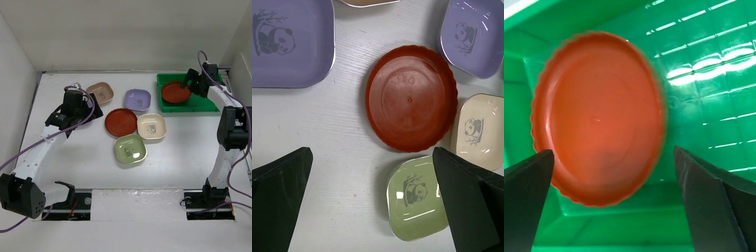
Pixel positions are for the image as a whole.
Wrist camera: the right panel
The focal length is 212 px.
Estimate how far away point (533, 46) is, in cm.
24.8
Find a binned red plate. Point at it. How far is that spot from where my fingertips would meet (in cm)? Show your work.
Where the fingertips would meet: at (613, 152), depth ≈ 14.9 cm
Binned red plate: at (598, 118), depth ≈ 23.1 cm
Forward = object depth - fingertip depth = 23.1 - 14.9 = 8.2 cm
Right of the fingertips ≈ -1.9 cm
Down from the fingertips ≈ -2.6 cm
Distance = sqrt(forward^2 + right^2 + down^2) = sqrt(8.2^2 + (-1.9)^2 + (-2.6)^2) = 8.8 cm
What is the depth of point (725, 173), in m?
0.10
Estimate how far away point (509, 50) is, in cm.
24.2
